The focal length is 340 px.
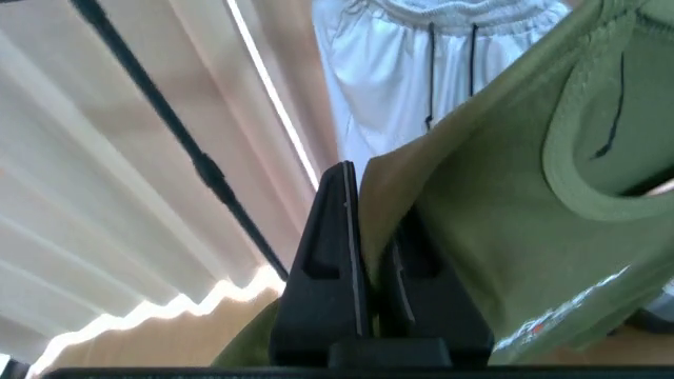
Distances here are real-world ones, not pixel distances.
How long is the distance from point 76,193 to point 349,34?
769mm

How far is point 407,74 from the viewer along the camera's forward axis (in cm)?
46.7

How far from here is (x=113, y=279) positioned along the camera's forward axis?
1.14 metres

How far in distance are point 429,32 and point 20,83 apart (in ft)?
2.33

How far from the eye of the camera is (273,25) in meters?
0.65

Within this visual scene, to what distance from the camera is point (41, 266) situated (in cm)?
101.9

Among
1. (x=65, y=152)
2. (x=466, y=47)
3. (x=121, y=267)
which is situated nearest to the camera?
(x=466, y=47)

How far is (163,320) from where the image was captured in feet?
4.45

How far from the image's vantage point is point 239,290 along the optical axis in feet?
4.38

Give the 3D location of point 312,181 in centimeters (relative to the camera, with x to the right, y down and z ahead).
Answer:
(-5.8, -2.2, 95.9)

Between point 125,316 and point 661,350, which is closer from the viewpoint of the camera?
point 661,350

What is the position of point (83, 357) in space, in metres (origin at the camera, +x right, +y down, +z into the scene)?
(-0.991, 0.671, 1.352)

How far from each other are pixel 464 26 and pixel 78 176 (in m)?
0.87

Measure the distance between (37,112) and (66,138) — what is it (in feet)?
0.24

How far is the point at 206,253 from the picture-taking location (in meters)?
1.13

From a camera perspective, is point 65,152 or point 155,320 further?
point 155,320

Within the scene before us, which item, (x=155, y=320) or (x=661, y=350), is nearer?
(x=661, y=350)

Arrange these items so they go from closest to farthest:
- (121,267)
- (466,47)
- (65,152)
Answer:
(466,47), (65,152), (121,267)

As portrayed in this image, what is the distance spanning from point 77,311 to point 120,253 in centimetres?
43.4

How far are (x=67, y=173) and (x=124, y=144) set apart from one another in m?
0.16

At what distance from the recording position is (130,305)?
4.236ft

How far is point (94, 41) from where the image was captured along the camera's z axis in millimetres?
599

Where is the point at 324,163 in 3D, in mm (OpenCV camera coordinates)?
(-23, -71, 956)
